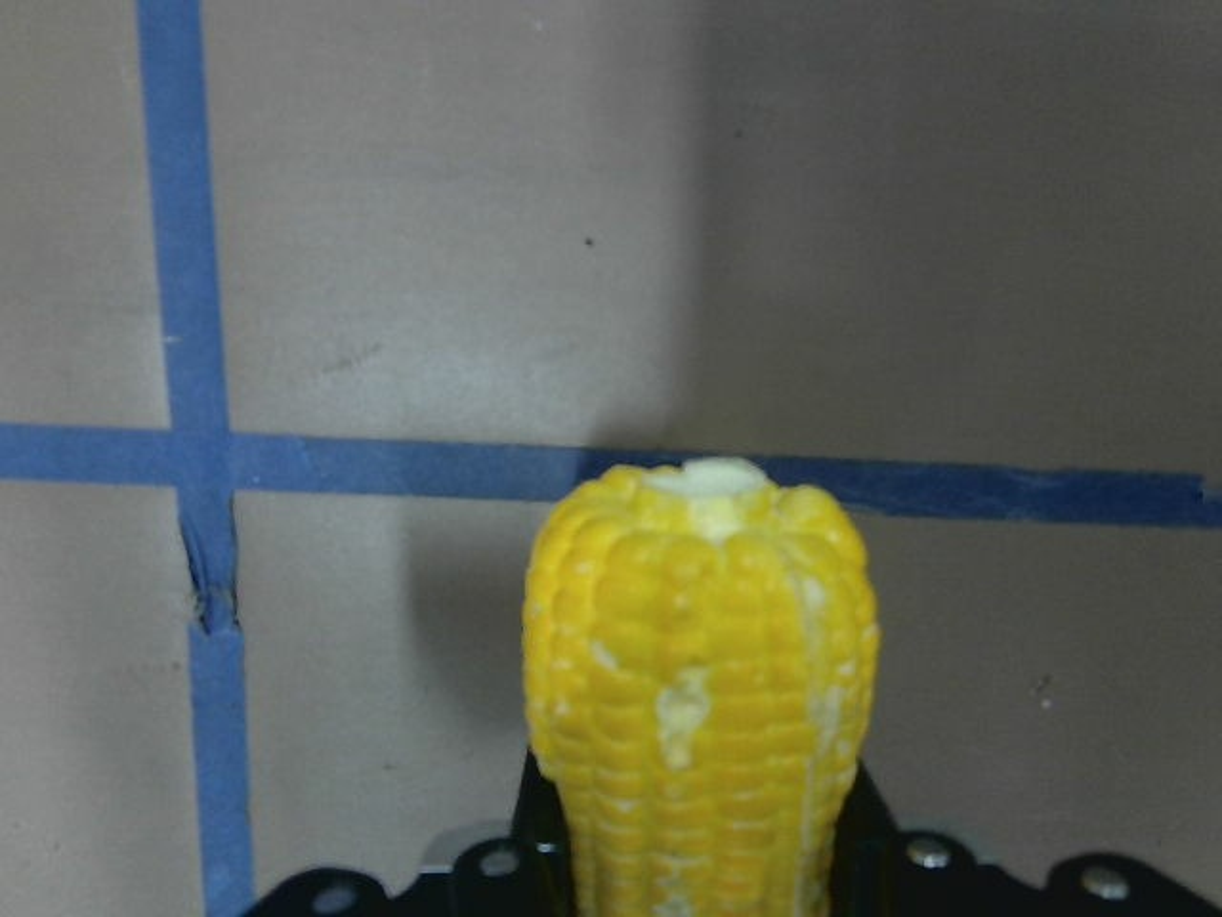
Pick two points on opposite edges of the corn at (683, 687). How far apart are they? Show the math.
Physical span: about 5.4 cm
Edge pixels: (526, 687), (871, 687)
Span in the image = 871 - 526 = 345 px
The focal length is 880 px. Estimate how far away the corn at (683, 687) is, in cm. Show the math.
Depth = focal length * physical span / span in the image = 880 * 5.4 / 345 = 13.8 cm
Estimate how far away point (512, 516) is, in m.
0.18
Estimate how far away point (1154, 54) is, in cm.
16.2
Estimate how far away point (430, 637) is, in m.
0.18
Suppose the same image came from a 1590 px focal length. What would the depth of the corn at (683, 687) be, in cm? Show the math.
Depth = focal length * physical span / span in the image = 1590 * 5.4 / 345 = 24.9 cm
